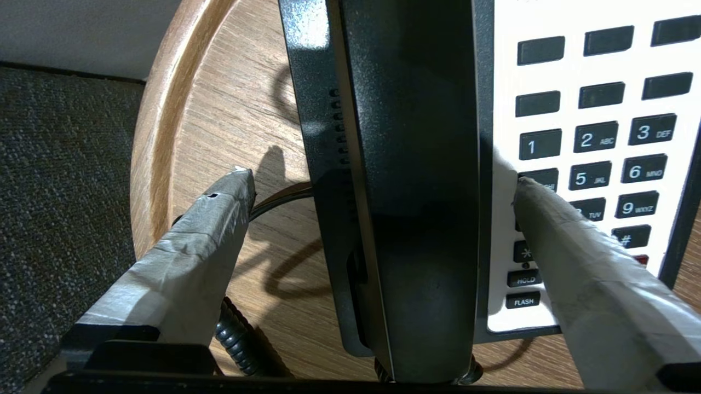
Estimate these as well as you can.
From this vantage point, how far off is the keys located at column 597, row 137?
13 centimeters
